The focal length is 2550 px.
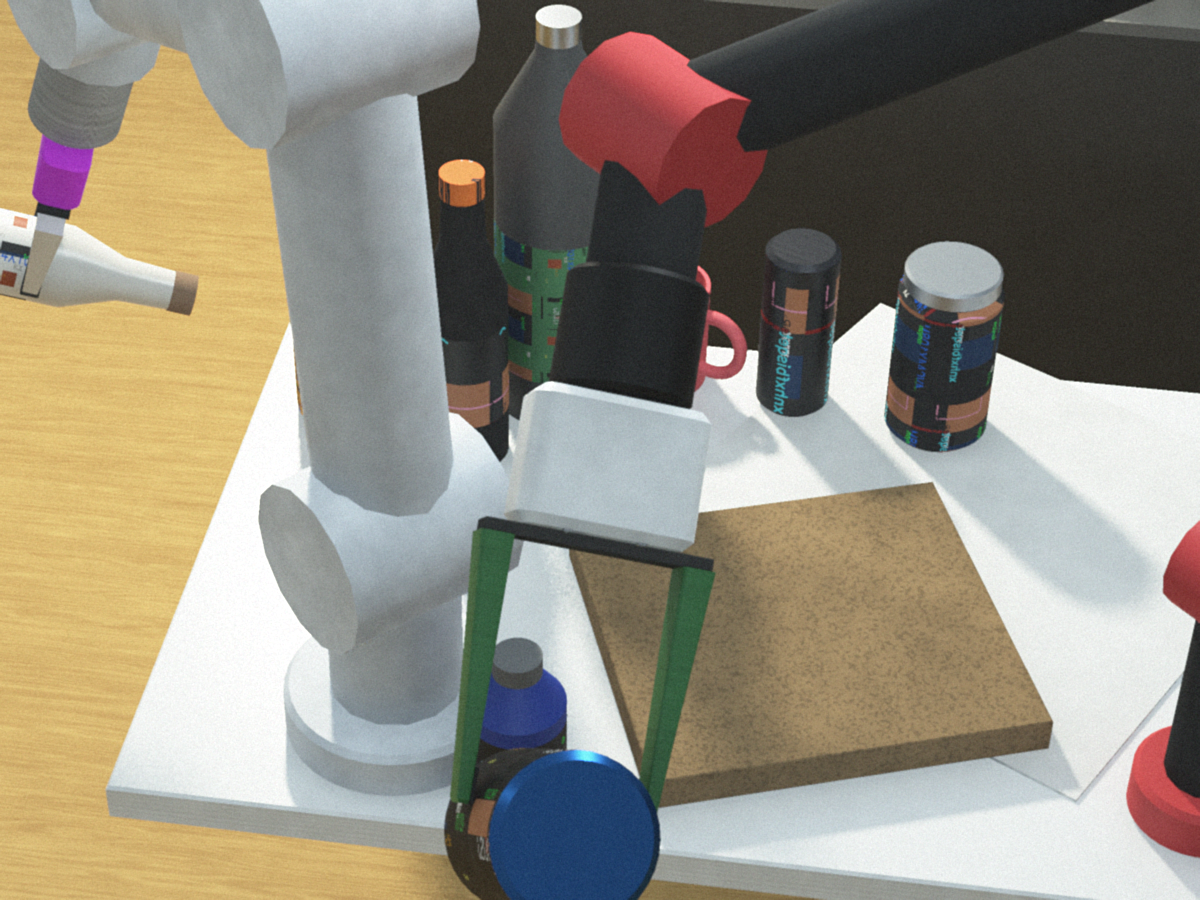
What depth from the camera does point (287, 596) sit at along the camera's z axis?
1521mm

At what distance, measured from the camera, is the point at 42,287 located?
5.927 feet

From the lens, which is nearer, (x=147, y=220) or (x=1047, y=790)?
(x=1047, y=790)

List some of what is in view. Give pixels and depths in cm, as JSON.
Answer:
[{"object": "jar", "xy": [944, 346], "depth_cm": 175.4}, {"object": "can", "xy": [797, 322], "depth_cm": 179.0}]

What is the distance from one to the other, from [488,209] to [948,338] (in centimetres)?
57.3

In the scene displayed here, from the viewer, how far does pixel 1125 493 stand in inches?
70.39

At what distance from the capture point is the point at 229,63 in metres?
1.306

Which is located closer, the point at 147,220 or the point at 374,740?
the point at 374,740

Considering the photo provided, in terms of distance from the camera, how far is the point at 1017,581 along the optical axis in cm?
171.4

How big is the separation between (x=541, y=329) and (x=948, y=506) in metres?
0.309

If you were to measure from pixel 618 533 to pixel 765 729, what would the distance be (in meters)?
0.476

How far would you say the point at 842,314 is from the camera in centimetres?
221.3

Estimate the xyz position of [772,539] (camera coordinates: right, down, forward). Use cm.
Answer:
(11.5, 6.0, 170.5)

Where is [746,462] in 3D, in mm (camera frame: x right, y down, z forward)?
(104, 9, 1807)

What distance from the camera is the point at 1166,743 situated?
61.14 inches

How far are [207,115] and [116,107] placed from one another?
5.515 feet

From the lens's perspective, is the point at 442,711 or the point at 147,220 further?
the point at 147,220

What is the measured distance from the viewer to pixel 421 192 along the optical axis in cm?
137.5
